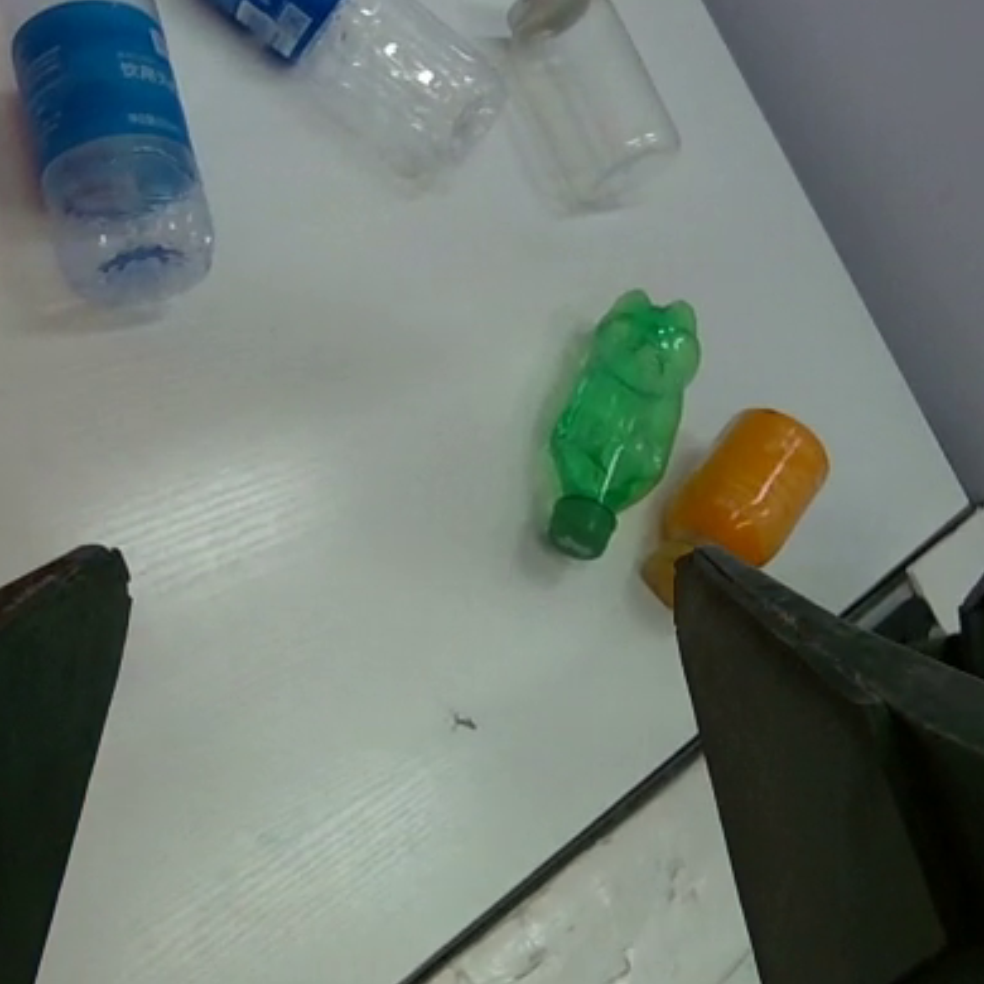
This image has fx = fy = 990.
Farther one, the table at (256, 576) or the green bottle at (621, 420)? The green bottle
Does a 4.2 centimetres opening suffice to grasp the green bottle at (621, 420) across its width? No
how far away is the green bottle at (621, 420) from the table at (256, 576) About 20.5 centimetres
